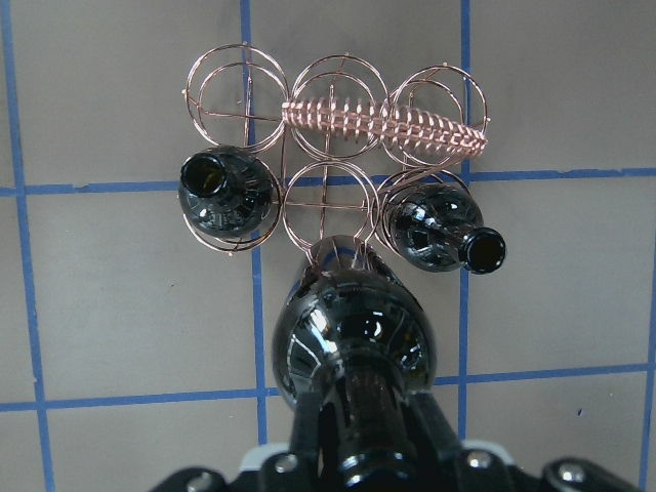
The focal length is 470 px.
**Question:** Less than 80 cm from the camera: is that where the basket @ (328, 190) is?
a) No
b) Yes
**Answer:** b

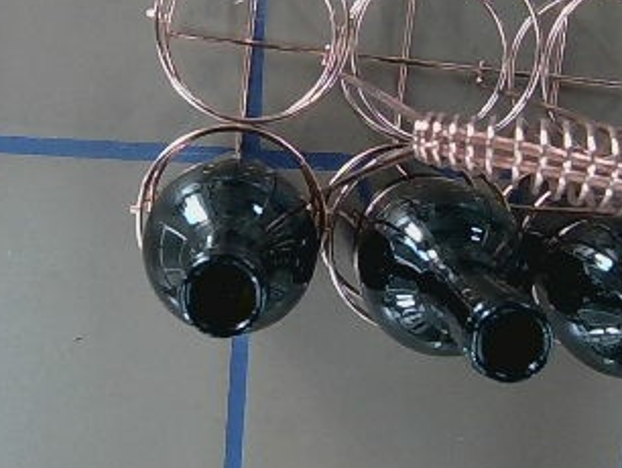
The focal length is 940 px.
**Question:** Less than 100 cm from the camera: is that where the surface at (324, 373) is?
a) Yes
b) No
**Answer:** a

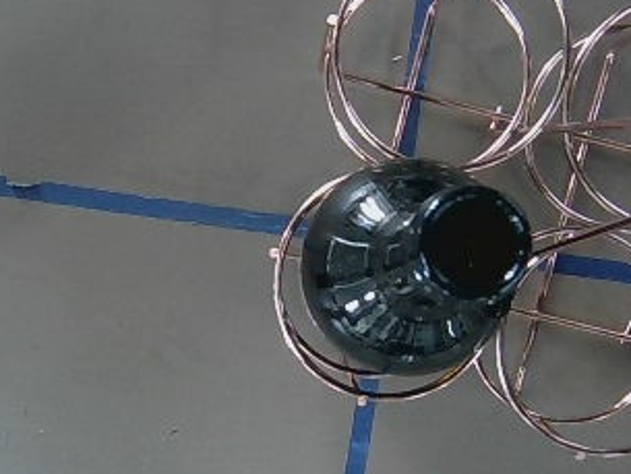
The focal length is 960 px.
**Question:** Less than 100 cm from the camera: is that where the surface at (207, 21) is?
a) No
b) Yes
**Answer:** b

